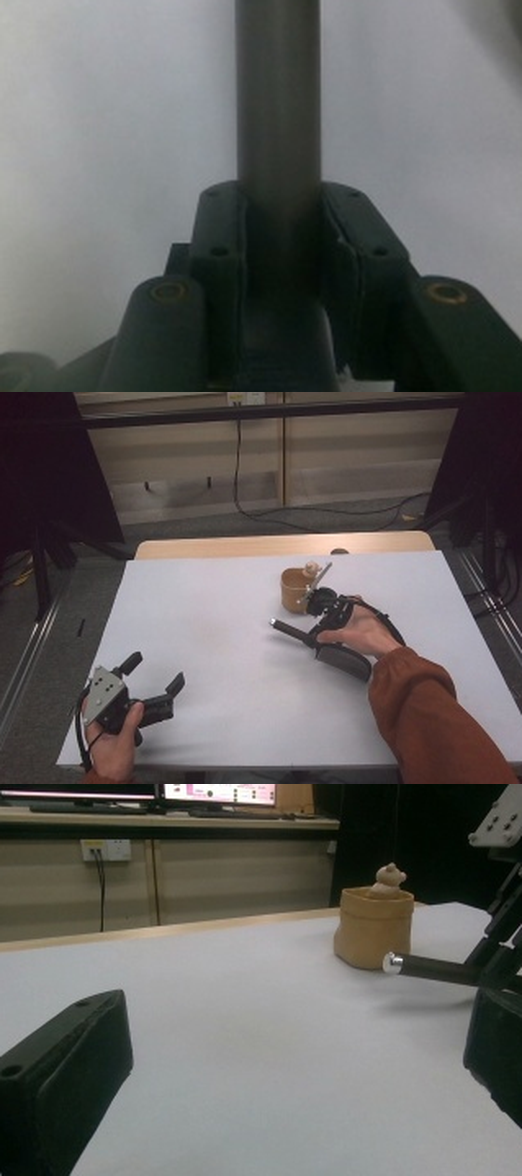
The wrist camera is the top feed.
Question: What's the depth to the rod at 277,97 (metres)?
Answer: 0.084 m

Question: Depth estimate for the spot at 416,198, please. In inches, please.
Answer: 5.2 in

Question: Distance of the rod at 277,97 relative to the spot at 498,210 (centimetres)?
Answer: 8.2 cm

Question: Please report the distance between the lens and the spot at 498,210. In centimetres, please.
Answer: 13.1 cm

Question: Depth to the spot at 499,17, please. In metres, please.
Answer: 0.135 m

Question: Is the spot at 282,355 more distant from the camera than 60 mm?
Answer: Yes

